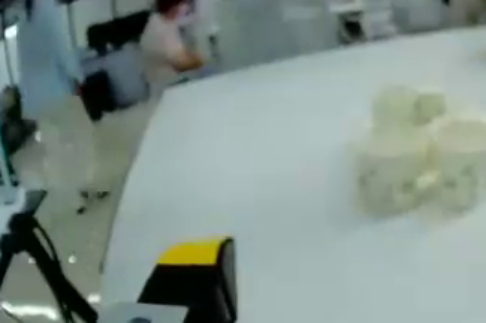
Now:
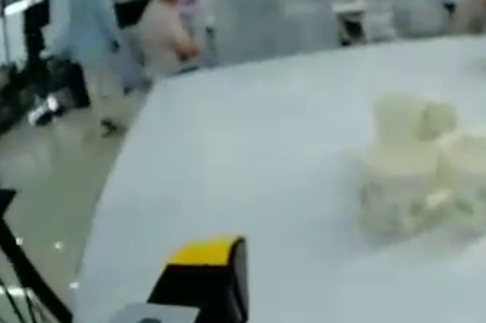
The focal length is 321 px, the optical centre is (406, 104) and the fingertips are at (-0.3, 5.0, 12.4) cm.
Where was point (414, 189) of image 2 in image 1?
[404, 170]
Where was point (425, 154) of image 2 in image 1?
[416, 140]
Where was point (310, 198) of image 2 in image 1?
[312, 188]
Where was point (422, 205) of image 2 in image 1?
[412, 185]
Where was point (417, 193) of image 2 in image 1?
[408, 175]
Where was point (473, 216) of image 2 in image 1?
[456, 189]
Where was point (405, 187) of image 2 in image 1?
[396, 169]
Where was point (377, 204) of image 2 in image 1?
[373, 188]
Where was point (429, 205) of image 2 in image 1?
[419, 186]
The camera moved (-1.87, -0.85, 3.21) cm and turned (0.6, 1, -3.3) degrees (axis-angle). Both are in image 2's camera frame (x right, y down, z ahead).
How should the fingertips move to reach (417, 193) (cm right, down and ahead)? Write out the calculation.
In image 1: (408, 175)
Lens distortion: small
Without the rotation = (408, 175) rotated by (-0.6, -1, 3.3) degrees = (398, 178)
Shift in x = 398 − 417 = -19 px
Pixels from centre = 398 − 406 = -8 px
Depth = (focal length × move right − pixels from centre × move ahead) / shift = (321 × (-1.87) − (-8) × 3.21) / (-19) = (-600.27 − (-25.68)) / (-19) = -574.59 / (-19) = 30.2 cm
Right of the camera ≈ 1.1 cm
Down from the camera ≈ 8.6 cm
Offset = (right, down, depth) − fingertips = (1.1, 8.6, 30.2) − (-0.3, 5.0, 12.4) = (1.4, 3.6, 17.8) cm
Would closing now pinch that exact spot? no
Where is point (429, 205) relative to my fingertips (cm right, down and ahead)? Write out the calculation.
In image 1: (419, 186)
Lens distortion: too large to triangulate
Depth ≈ 32.9 cm
Right of the camera ≈ 2.5 cm
Down from the camera ≈ 10.7 cm
Offset = (right, down, depth) − fingertips = (2.5, 10.7, 32.9) − (-0.3, 5.0, 12.4) = (2.8, 5.7, 20.5) cm
Would closing now pinch that exact spot? no
